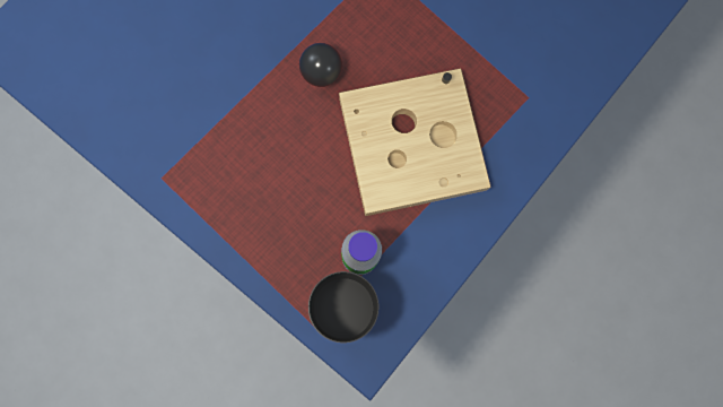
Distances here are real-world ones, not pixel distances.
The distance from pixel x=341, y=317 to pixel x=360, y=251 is 0.139m.
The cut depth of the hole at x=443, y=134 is 0.017m.
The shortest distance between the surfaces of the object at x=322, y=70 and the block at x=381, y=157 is 0.015m.
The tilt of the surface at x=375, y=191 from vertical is 90 deg.
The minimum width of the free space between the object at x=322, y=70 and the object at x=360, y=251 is 0.190m.
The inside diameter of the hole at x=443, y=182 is 0.012m.
